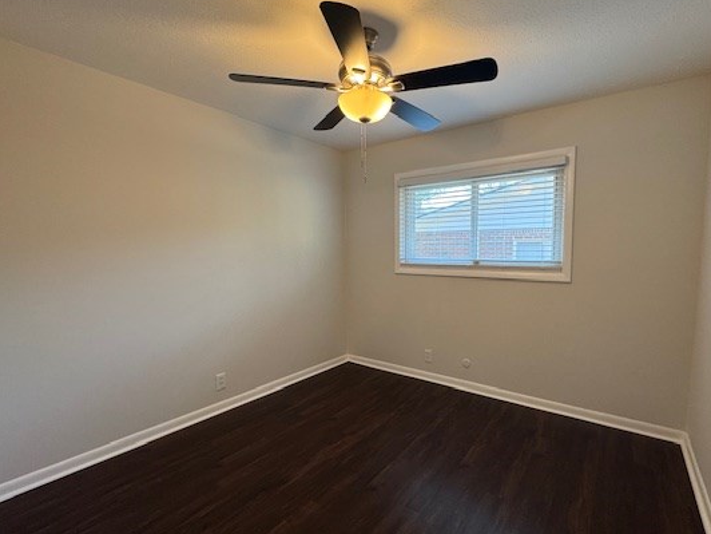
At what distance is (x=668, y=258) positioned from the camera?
7.07ft

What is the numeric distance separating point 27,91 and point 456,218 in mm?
3047

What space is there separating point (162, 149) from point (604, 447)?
12.1 ft

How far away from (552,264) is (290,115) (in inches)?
97.9

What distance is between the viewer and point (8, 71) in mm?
2014

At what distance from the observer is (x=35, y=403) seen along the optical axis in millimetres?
2084

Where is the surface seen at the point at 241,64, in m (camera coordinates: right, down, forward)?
(-0.67, -1.21, 2.18)

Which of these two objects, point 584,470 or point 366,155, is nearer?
point 584,470

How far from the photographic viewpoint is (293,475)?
204 centimetres

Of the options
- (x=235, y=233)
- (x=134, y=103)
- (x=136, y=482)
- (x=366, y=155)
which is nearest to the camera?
(x=136, y=482)

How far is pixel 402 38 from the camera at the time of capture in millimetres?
1840

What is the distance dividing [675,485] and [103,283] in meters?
3.64

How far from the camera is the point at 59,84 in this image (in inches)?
85.4

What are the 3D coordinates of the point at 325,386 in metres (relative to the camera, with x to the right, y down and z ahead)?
(-0.28, 1.18, 3.37)

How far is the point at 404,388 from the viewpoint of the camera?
3.22 metres

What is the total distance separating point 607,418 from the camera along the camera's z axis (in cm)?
239

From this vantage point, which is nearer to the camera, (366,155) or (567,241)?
(567,241)

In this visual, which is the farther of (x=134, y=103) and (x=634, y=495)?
(x=134, y=103)

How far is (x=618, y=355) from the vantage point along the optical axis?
2351mm

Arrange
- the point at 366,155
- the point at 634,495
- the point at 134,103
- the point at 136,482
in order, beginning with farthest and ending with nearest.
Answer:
1. the point at 366,155
2. the point at 134,103
3. the point at 136,482
4. the point at 634,495

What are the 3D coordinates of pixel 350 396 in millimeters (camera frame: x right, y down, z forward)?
(-25, 1192, 3095)

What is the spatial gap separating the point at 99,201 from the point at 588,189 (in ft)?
11.1

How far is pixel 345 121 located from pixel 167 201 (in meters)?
1.57
